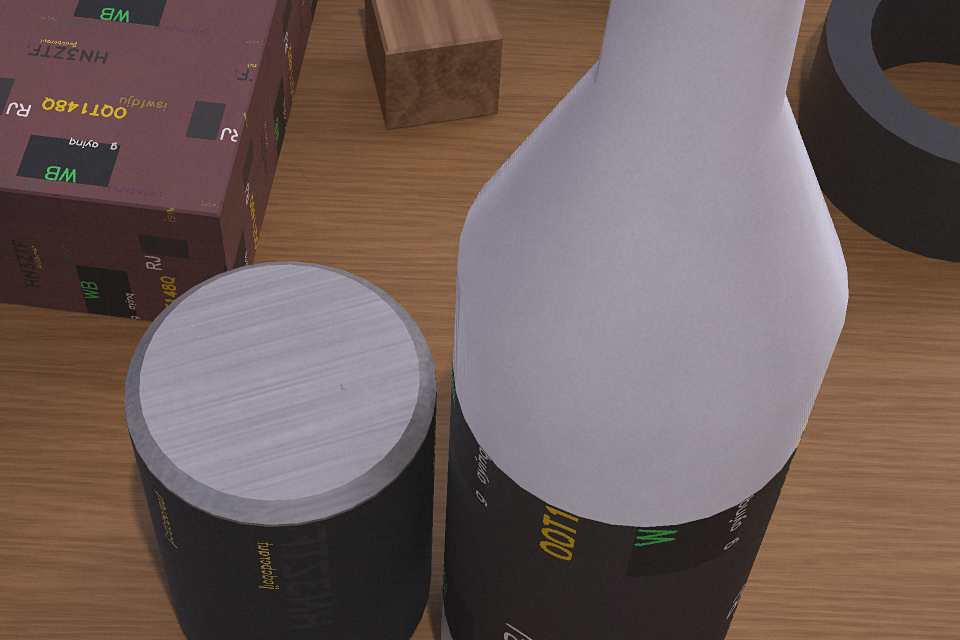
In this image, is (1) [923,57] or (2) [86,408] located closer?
(2) [86,408]

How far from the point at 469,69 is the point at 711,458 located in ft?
0.923

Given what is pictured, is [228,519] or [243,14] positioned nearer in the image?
[228,519]

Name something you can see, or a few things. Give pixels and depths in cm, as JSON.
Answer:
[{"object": "can", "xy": [288, 455], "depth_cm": 39.1}]

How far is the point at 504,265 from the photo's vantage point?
31.2cm

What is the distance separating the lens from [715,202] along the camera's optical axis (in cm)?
28.5

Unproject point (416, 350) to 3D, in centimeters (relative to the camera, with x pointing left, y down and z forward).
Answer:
(1.5, 0.7, 40.9)

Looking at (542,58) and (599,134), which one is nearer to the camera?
(599,134)

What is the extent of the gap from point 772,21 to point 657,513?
11.4 cm

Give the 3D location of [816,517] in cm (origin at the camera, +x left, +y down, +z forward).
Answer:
(-10.1, 5.9, 51.2)

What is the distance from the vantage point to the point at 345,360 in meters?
0.406

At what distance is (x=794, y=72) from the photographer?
0.614m

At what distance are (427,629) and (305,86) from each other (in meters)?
0.211

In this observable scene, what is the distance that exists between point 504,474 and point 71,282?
0.757ft

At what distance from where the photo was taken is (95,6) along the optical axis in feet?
1.761

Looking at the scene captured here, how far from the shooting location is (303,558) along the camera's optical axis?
0.401 m

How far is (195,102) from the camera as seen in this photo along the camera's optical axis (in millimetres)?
516

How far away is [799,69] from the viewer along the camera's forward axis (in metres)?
0.615
